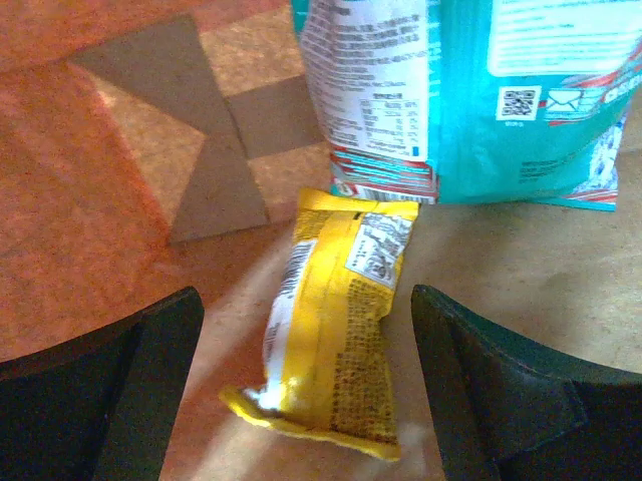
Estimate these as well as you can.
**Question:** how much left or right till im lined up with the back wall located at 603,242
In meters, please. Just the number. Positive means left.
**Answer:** No back wall visible.

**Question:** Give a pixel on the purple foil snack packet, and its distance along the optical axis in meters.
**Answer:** No purple foil snack packet visible.

